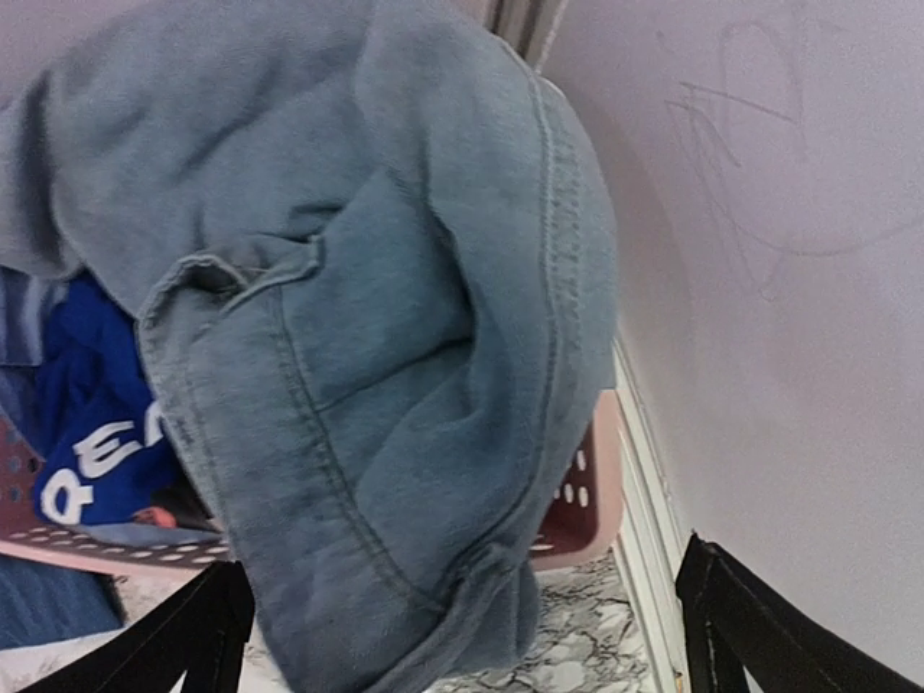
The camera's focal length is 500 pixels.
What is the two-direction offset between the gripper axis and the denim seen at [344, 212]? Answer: left by 3.4 cm; up by 5.8 cm
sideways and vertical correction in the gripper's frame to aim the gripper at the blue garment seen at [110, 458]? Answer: left by 13.5 cm; down by 2.4 cm
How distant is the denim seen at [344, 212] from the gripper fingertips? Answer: 11.6 cm
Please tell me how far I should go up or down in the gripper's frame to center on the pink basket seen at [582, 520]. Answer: down by 5.0 cm
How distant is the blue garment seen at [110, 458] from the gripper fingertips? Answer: 15.2 cm
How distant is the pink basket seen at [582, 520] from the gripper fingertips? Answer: 9.8 cm
